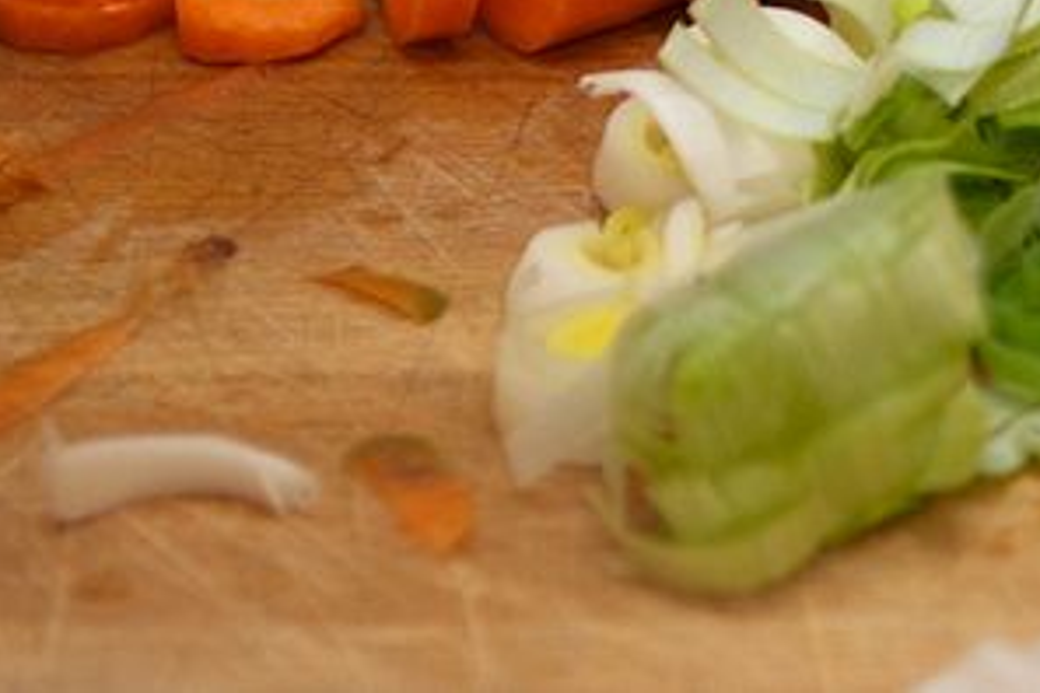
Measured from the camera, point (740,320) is 84.2 cm away.
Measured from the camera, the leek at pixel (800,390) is 84.1 cm away.
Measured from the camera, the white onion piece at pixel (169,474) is 85.7 cm away.
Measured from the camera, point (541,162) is 96.0 cm away.
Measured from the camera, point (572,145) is 96.6 cm away.
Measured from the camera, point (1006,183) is 92.6 cm away.
